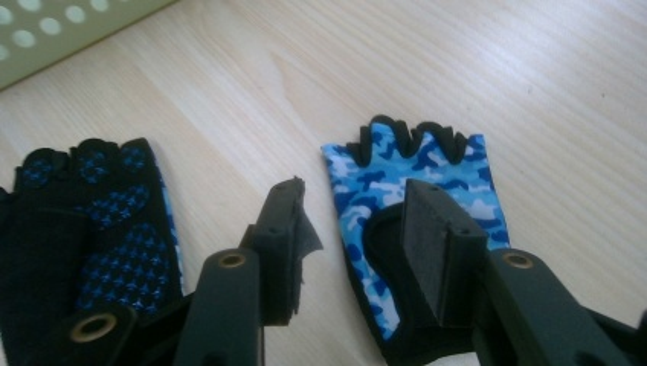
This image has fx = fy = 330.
* **farther from viewpoint pixel (421, 63) vs pixel (249, 258):** pixel (421, 63)
* **range pixel (208, 17) to pixel (157, 246):** 164 millimeters
* **direct distance pixel (576, 256)–pixel (421, 63):** 143 millimeters
* **3D distance between pixel (249, 258) and pixel (272, 19):** 208 millimeters
